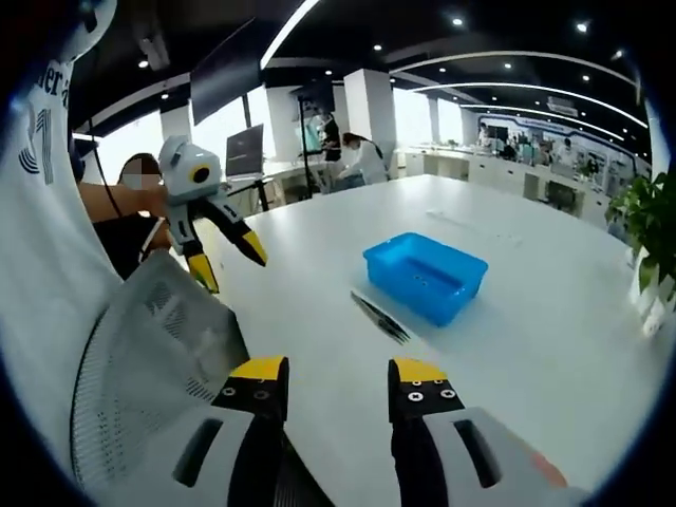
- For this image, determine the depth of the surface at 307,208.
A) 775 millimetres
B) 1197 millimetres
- A
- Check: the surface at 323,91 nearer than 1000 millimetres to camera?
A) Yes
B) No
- B
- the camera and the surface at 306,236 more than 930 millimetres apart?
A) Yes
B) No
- B
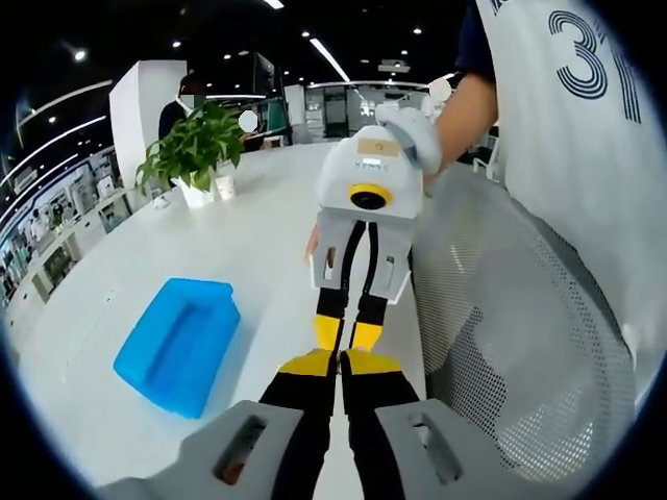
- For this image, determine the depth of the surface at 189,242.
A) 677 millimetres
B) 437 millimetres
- B
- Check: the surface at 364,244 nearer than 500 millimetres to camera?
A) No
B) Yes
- B
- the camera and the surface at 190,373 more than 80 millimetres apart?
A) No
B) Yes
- B
